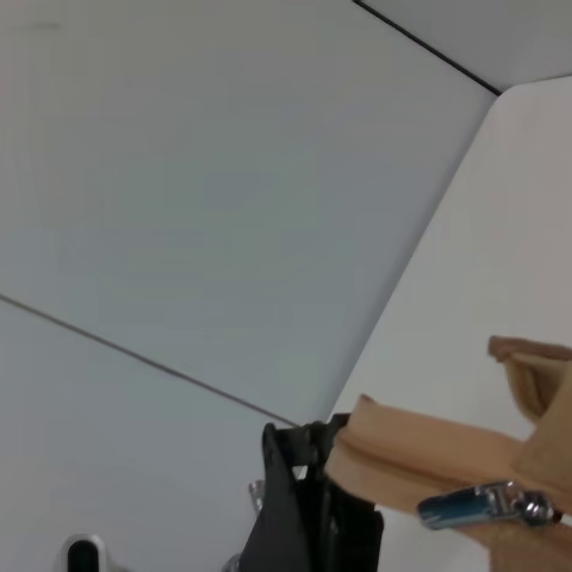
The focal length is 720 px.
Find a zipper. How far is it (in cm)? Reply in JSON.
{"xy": [489, 507], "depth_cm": 23.7}
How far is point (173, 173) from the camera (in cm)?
69.3
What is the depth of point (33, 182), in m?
0.665
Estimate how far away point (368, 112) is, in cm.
72.5
